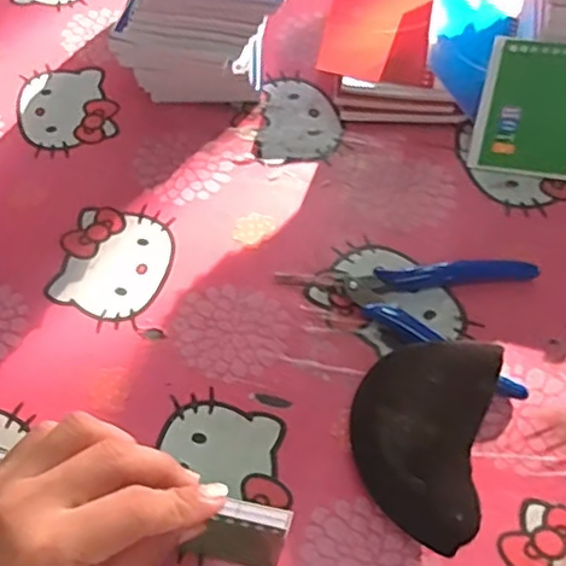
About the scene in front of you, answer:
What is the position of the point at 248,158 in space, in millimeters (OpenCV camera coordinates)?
(-26, -87, 475)

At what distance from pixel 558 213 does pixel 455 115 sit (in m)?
0.093

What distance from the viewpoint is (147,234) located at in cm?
44.1

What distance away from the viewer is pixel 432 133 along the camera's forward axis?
1.609ft

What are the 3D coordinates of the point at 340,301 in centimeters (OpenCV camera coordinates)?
(3.3, 1.1, 42.3)

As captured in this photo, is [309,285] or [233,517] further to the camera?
[309,285]

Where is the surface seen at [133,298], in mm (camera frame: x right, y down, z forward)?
(-95, 10, 417)

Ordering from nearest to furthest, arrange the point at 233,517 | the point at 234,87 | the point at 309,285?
the point at 233,517 < the point at 309,285 < the point at 234,87

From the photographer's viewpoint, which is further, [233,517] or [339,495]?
[339,495]

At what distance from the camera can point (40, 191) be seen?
0.453 meters

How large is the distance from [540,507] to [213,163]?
28.5cm

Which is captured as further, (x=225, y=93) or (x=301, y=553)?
(x=225, y=93)

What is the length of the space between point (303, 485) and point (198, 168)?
22.3 cm

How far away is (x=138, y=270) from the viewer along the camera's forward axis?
0.426m

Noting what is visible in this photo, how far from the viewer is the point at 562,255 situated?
1.457 ft

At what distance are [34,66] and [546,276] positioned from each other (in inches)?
15.50

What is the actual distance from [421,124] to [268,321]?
0.187 meters

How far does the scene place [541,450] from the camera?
0.383 metres

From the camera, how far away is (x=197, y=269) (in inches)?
16.87

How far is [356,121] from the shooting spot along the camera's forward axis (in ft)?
1.618

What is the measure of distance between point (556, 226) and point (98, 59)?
0.350m

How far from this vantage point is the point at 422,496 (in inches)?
13.52

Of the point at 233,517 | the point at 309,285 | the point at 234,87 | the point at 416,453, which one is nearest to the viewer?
the point at 233,517
